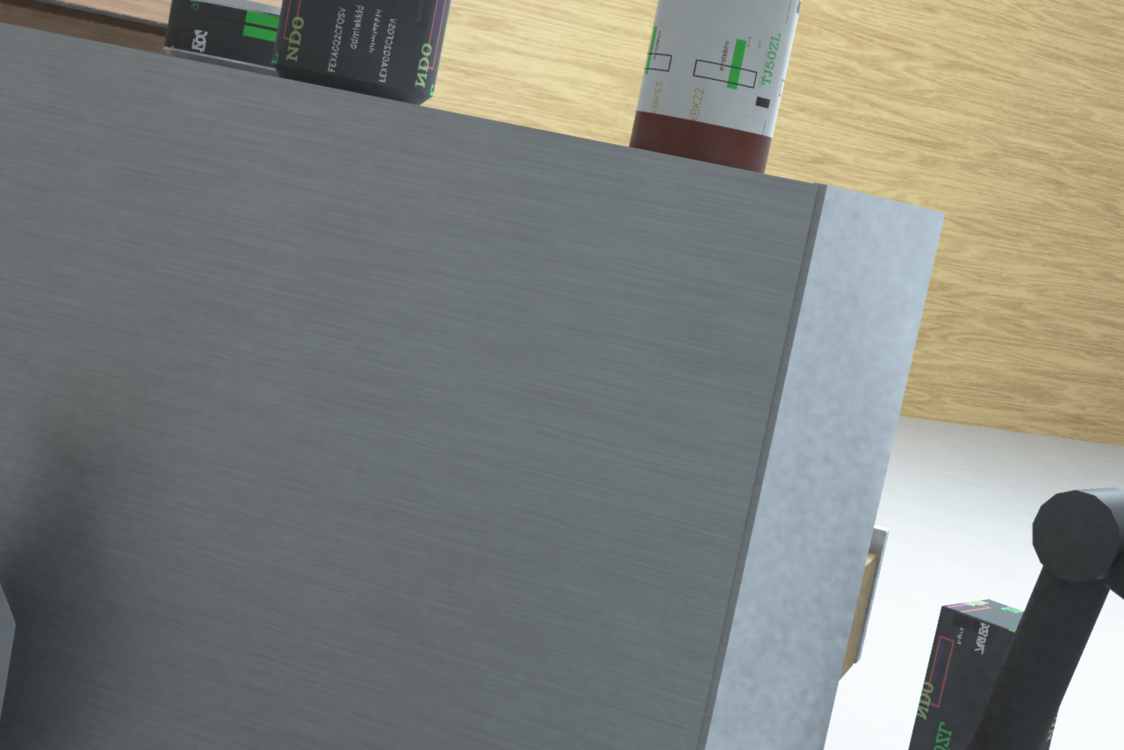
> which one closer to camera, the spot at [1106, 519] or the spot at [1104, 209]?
The spot at [1106, 519].
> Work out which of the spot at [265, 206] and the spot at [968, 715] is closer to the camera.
The spot at [265, 206].
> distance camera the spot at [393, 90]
About 78.2 cm.
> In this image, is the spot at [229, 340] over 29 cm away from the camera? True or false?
True.
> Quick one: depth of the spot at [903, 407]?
About 418.5 cm.
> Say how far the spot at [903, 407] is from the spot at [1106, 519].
About 317.0 cm.
